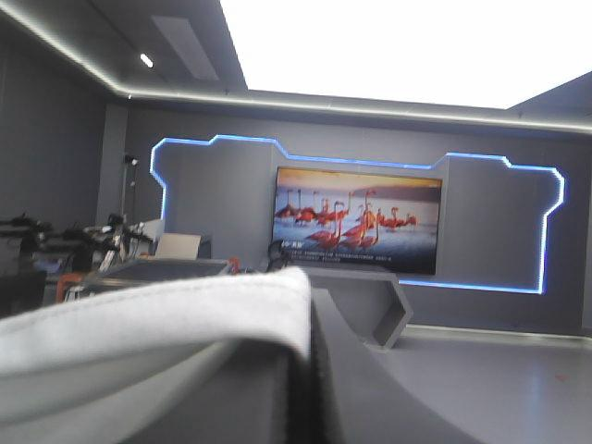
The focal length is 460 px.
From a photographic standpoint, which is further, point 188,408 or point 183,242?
point 183,242

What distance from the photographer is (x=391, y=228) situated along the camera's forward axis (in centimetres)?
371.2

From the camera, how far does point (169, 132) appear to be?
160.37 inches

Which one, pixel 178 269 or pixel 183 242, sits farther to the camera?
pixel 183 242

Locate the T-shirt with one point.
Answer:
(166, 324)

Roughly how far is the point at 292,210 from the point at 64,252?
6.472 feet

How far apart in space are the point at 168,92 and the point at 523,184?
121.75 inches

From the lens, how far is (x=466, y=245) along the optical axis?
3688mm

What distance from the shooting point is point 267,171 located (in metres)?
3.921

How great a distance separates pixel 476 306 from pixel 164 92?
10.441 ft

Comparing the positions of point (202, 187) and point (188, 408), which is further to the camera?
point (202, 187)

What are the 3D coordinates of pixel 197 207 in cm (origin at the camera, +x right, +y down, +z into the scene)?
(-83.7, 6.1, 392.8)

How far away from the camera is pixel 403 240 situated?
3697mm

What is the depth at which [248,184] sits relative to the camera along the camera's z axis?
154.18 inches

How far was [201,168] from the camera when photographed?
3.982 meters

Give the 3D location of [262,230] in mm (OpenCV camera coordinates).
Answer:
(-275, 254, 3838)

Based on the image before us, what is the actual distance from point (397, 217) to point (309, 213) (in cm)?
71.7

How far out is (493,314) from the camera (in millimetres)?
3610
